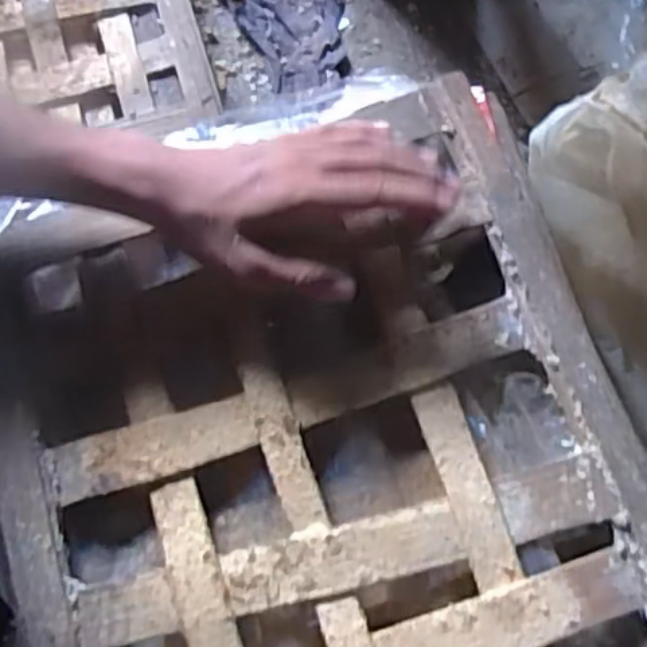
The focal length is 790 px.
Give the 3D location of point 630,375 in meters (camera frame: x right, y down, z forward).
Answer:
(0.202, 0.033, 0.526)

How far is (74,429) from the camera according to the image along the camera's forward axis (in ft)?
1.464

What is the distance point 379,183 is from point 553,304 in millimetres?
123

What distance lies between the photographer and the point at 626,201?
477 mm

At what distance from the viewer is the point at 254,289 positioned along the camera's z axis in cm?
46.4

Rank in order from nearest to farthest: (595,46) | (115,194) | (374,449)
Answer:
(115,194) → (374,449) → (595,46)

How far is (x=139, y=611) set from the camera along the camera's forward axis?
0.429 m

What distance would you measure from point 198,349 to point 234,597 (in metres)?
0.133

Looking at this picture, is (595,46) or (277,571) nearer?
(277,571)

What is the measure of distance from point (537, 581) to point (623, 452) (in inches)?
3.22

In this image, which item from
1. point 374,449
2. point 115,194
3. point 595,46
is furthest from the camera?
point 595,46

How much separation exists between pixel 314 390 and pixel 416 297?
0.264ft

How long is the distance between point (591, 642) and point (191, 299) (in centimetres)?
28.6

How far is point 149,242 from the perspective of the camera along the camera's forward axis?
1.572 feet

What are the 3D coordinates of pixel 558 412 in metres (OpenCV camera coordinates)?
(0.134, 0.049, 0.456)

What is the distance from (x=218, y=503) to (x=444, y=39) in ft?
1.448

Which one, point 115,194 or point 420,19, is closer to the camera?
point 115,194

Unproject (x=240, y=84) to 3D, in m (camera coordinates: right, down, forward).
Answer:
(-0.074, -0.213, 0.676)

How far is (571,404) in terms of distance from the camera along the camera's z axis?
0.442 m

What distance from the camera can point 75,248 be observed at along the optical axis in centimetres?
47.4

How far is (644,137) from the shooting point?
438mm

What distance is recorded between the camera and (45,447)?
1.470 feet

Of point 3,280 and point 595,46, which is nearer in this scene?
point 3,280
